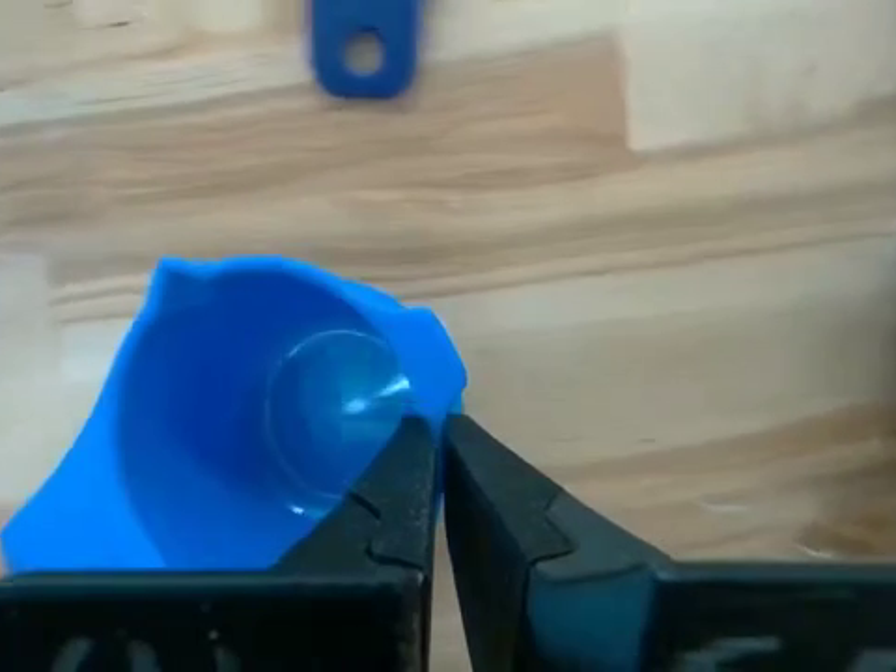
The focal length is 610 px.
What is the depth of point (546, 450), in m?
0.170
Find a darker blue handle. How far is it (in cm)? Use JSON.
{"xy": [394, 34], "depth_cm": 15.8}
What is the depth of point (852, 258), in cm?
16.1
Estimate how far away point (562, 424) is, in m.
0.169
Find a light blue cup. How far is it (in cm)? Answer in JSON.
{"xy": [279, 363], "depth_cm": 14.4}
